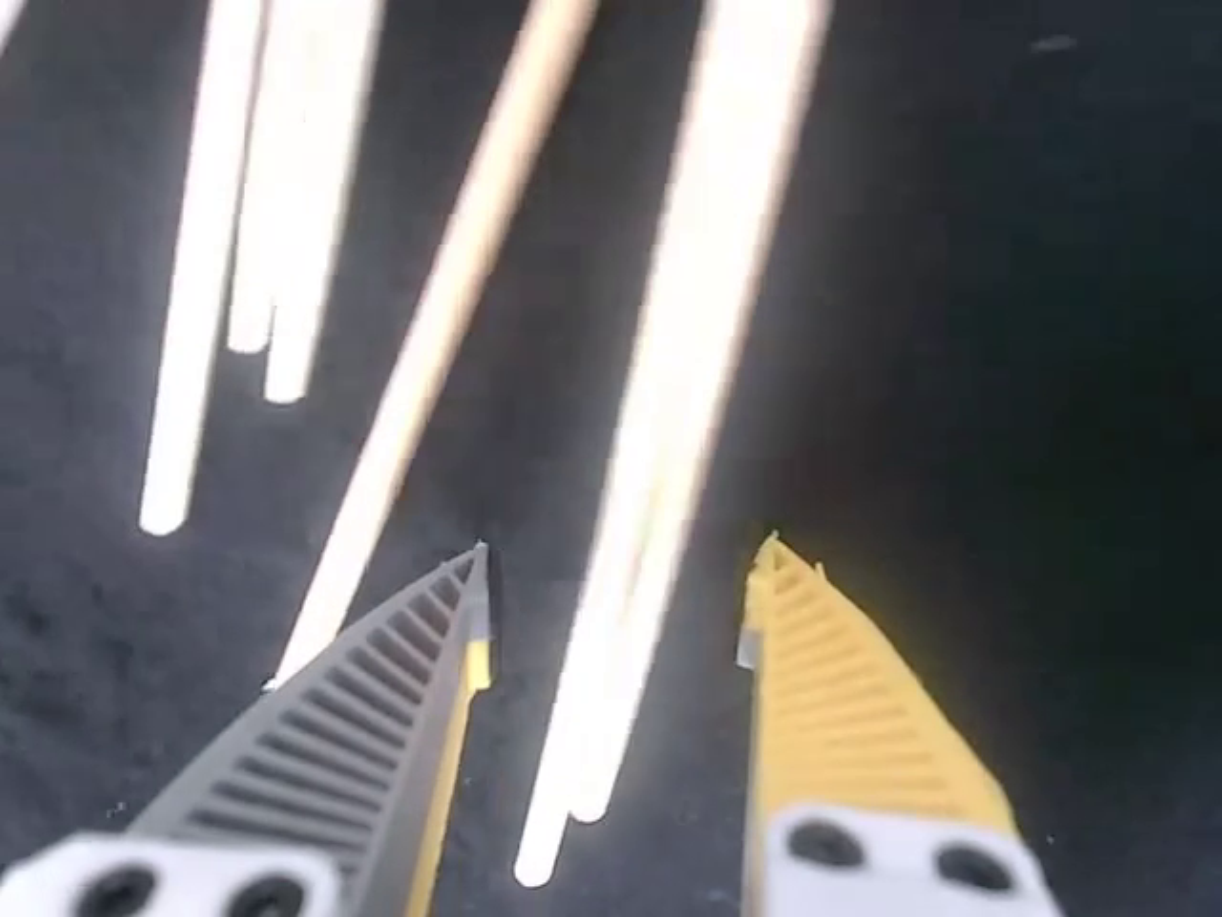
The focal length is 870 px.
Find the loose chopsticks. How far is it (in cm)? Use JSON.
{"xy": [669, 478], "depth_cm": 13.3}
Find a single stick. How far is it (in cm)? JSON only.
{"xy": [440, 363], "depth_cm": 13.3}
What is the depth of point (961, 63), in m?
0.115
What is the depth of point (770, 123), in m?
0.120
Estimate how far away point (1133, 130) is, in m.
0.115
